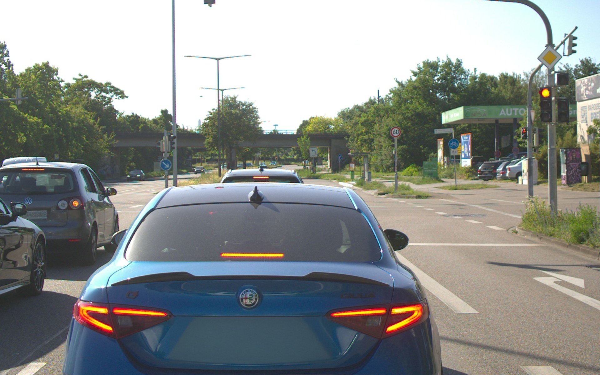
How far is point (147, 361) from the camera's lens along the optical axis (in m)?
4.58

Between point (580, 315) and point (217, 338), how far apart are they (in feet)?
25.3

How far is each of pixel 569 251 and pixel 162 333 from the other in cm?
1625

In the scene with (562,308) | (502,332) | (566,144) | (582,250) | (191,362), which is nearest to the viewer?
(191,362)

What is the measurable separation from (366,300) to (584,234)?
1590 cm

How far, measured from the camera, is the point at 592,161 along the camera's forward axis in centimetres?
5562

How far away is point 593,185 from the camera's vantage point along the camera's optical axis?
2118 inches

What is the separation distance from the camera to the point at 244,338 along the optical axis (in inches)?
178

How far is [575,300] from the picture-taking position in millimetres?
12637

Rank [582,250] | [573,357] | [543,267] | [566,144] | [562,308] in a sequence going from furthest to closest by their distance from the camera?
1. [566,144]
2. [582,250]
3. [543,267]
4. [562,308]
5. [573,357]

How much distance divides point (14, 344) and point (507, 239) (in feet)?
49.1

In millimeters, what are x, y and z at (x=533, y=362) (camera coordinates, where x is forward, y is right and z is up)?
(8513, 1872, -1413)

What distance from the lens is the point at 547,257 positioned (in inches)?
733

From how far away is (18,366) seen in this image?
8.16 meters

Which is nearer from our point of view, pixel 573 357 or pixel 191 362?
pixel 191 362

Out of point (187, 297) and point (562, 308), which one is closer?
point (187, 297)

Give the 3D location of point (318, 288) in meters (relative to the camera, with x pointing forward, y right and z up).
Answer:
(4.56, 0.09, -0.44)

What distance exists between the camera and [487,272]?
1580cm

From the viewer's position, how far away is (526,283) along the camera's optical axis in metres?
14.4

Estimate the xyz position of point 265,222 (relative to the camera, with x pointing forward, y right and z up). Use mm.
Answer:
(5109, -155, -183)

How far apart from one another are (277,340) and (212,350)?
0.93 feet

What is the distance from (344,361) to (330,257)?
0.61 m
